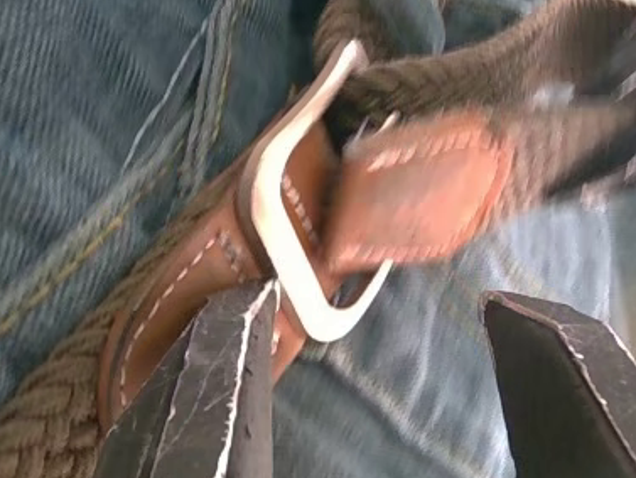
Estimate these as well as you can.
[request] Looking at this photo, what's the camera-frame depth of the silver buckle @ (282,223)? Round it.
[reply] 11 cm
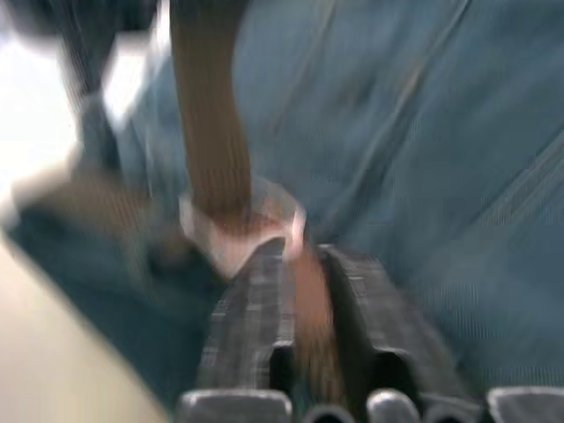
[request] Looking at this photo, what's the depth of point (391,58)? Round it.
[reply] 22 cm
